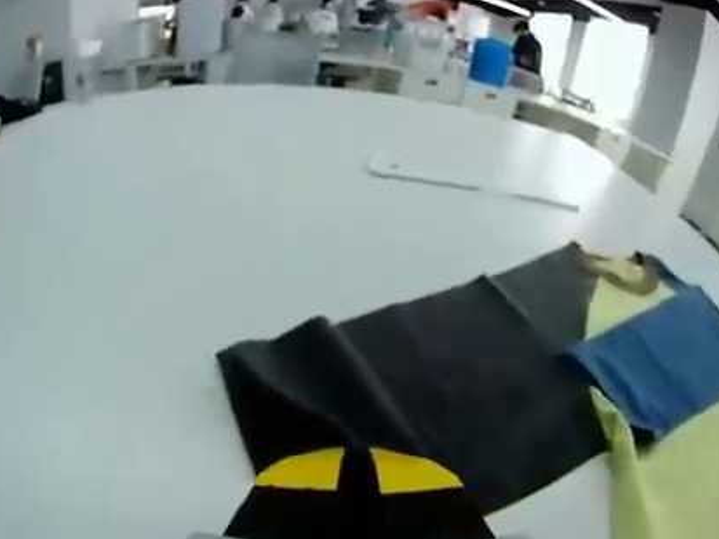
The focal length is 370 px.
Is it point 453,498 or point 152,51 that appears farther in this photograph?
point 152,51

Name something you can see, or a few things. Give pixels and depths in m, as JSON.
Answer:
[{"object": "table", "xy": [44, 286], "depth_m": 0.186}]

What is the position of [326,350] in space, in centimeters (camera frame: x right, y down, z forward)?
(-1.5, 3.7, 16.5)

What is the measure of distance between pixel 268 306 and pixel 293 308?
14mm

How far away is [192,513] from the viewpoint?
0.349 feet

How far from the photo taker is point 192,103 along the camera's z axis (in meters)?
0.634

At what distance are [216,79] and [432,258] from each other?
6.893 feet

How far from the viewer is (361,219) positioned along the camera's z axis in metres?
0.301

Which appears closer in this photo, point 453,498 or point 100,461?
point 453,498

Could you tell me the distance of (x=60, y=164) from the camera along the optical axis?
14.17 inches

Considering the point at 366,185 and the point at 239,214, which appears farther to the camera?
the point at 366,185

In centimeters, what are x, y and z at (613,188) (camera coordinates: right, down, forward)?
(49.1, -16.5, 58.4)

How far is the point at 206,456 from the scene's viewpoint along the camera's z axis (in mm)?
128

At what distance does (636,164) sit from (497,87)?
96.39 inches

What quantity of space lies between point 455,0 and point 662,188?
464.4 cm

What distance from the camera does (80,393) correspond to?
13.5cm

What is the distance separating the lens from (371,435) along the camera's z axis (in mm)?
126

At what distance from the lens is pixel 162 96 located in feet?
2.295
